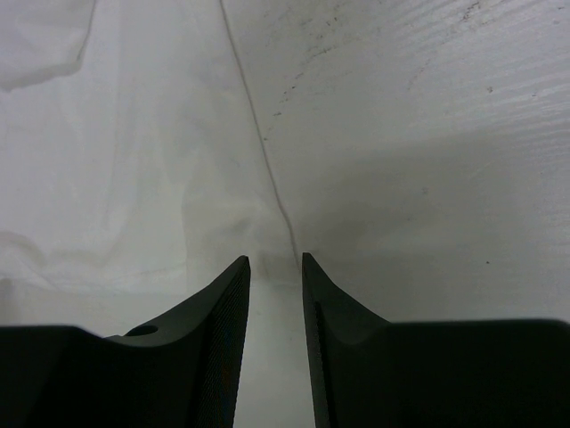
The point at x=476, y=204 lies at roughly 118 mm from the camera.
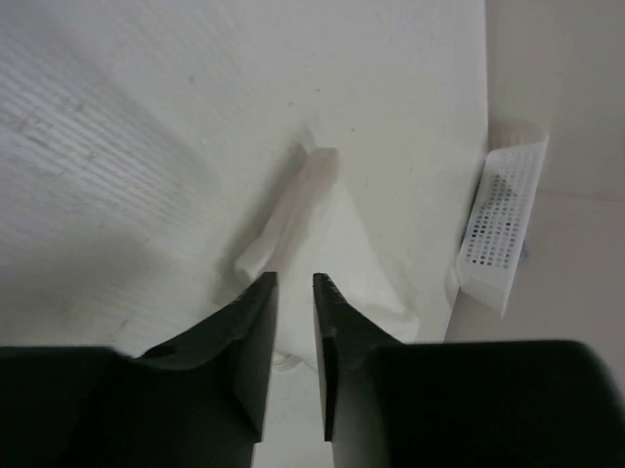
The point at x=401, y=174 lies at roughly 377 mm from the camera.
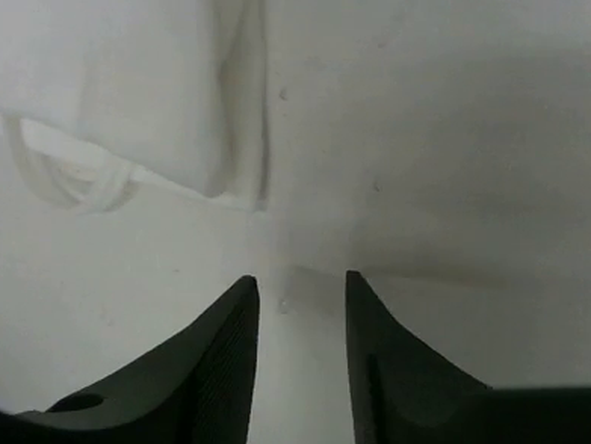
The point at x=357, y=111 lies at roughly 140 mm from the camera.
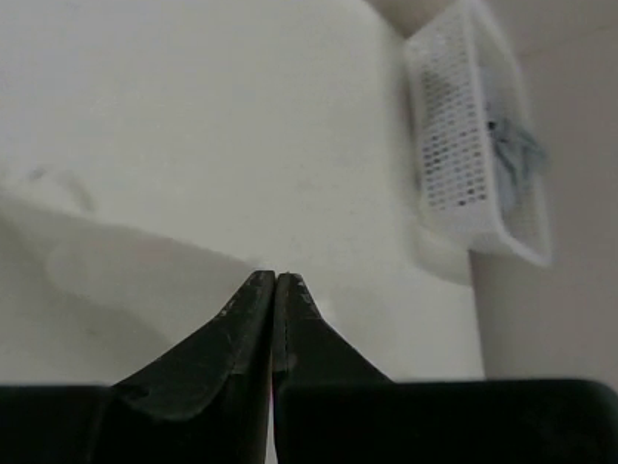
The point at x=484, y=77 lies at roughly 873 mm from the camera.
